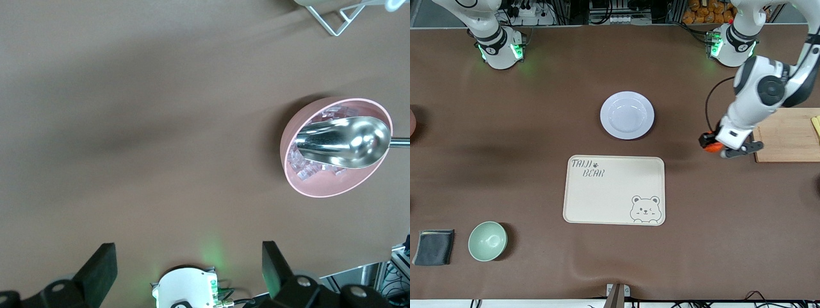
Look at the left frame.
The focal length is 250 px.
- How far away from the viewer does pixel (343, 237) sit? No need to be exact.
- 0.70 m.
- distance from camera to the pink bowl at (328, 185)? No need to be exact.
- 0.50 m.
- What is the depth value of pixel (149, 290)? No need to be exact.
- 0.71 m.
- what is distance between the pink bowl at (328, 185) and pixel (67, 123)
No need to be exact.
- 0.51 m.
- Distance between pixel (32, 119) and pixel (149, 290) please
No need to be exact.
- 0.55 m.
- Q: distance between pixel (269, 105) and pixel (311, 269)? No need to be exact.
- 0.57 m.
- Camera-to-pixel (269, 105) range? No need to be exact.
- 0.47 m.
